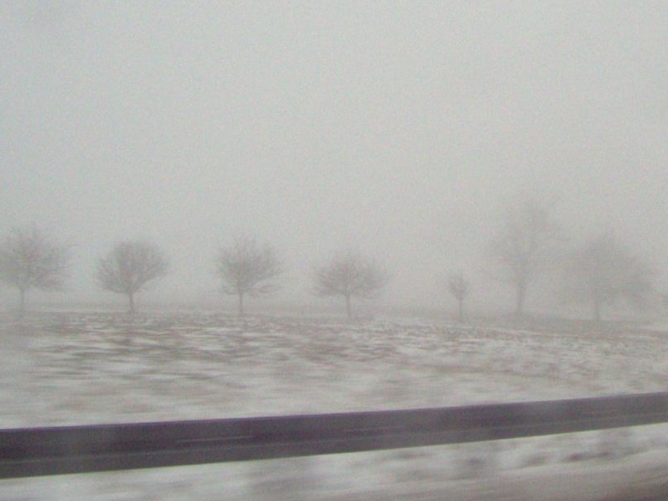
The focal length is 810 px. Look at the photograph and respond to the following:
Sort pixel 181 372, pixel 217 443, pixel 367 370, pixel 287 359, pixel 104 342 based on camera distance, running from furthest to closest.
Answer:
pixel 104 342 → pixel 287 359 → pixel 367 370 → pixel 181 372 → pixel 217 443

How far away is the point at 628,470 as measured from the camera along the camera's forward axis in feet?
24.1

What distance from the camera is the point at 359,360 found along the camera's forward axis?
20190mm

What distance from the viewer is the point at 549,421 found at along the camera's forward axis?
7292mm

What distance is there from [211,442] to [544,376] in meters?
14.1

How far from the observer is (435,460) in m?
10.1

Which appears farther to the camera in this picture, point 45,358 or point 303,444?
point 45,358

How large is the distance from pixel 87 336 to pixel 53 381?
9.71 metres

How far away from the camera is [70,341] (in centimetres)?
2232

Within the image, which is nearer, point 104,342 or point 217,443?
point 217,443

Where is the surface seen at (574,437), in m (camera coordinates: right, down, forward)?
(3.59, 2.67, 11.78)

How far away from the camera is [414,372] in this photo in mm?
18001

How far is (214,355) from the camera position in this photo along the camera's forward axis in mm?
19853

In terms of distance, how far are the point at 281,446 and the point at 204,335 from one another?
20356mm

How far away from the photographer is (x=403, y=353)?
23.8 meters

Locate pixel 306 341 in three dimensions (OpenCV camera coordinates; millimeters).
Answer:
(-826, 2739, 25110)

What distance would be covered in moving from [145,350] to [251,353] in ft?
8.49

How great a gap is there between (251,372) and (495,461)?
677 cm

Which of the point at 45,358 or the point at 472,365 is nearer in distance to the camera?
the point at 45,358

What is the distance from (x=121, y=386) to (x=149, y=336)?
11.3m

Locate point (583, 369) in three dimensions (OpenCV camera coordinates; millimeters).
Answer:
(6527, 2986, 20685)

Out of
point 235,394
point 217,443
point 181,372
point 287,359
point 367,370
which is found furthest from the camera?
point 287,359

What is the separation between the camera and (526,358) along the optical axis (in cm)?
2255
